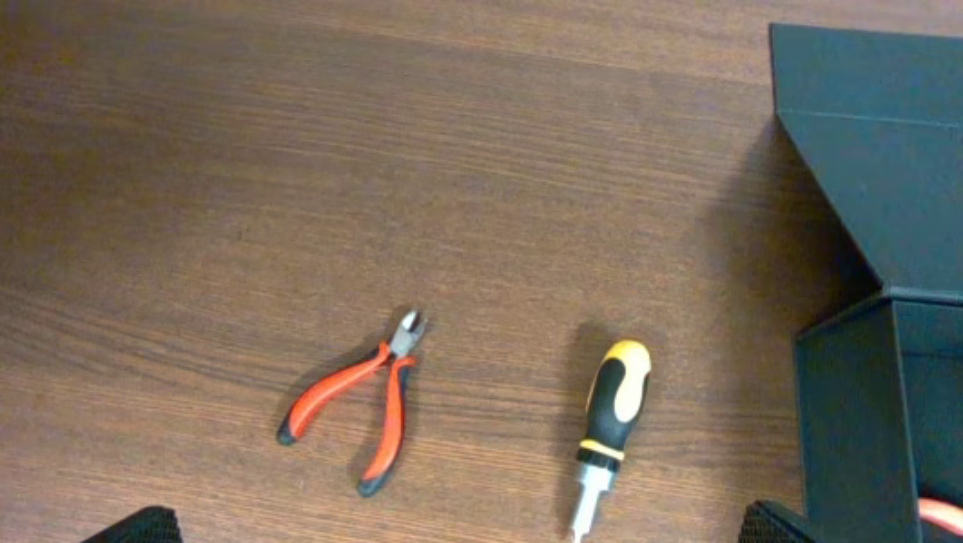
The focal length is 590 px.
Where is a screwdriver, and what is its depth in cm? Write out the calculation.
Position in the image: (617, 393)
Endpoints: (571, 533), (635, 342)
Size in pixels = √((635 − 571)² + (533 − 342)²) = 201 px
Real size ≈ 11.2 cm
Depth = focal length × real size / size in pixels = 590 × 11.2 / 201 = 32.9 cm
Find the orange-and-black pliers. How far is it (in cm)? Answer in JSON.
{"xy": [392, 351], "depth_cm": 34.9}
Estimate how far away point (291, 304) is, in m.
0.367
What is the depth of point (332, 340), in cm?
36.1
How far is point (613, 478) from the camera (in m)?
0.322
